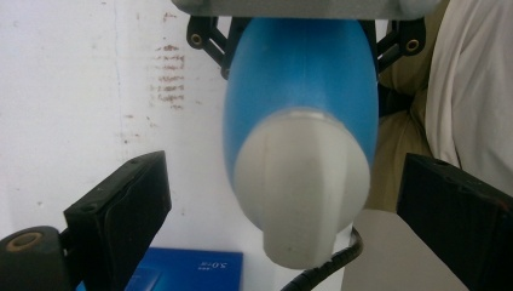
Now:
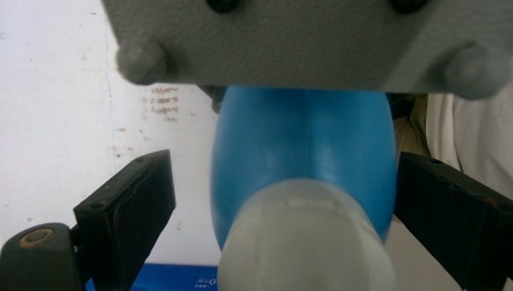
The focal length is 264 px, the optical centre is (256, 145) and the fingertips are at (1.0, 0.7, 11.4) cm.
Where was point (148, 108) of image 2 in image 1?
[155, 96]
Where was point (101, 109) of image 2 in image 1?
[109, 97]
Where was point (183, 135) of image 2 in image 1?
[188, 122]
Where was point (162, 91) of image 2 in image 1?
[169, 79]
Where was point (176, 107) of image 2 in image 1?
[182, 95]
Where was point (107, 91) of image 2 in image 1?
[115, 79]
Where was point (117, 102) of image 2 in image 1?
[126, 90]
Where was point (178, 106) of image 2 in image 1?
[184, 94]
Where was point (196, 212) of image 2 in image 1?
[200, 199]
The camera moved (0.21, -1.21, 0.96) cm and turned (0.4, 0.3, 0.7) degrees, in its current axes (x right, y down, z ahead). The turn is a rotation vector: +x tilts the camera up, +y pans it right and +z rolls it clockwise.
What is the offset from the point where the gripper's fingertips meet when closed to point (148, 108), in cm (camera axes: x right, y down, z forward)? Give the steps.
In image 1: (155, 96)
Lens distortion: small
Corrected for the turn = (155, 96) rotated by (-0.4, -0.3, -0.7) degrees = (153, 99)
Shift in y = 99 − 108 = -9 px, too small to triangulate
Estimated depth ≈ 29.8 cm
Right of the camera = (x − centre x) × depth ÷ focal length = (148 − 256) × 29.8 ÷ 264 = -12.2 cm
Down from the camera = (y − centre y) × depth ÷ focal length = (108 − 145) × 29.8 ÷ 264 = -4.2 cm
From the fingertips = (right, down, depth) − fingertips = (-12.2, -4.2, 29.8) − (1.0, 0.7, 11.4) = (-13.2, -4.9, 18.4) cm
Between the fingers? no
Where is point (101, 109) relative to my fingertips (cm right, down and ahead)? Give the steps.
In image 1: (109, 97)
Lens distortion: small
Corrected for the turn = (109, 97) rotated by (-0.4, -0.3, -0.7) degrees = (107, 101)
Shift in y = 101 − 109 = -8 px, too small to triangulate
Estimated depth ≈ 29.9 cm
Right of the camera ≈ -17.8 cm
Down from the camera ≈ -4.1 cm
From the fingertips = (right, down, depth) − fingertips = (-17.8, -4.1, 29.9) − (1.0, 0.7, 11.4) = (-18.8, -4.8, 18.5) cm
Between the fingers? no
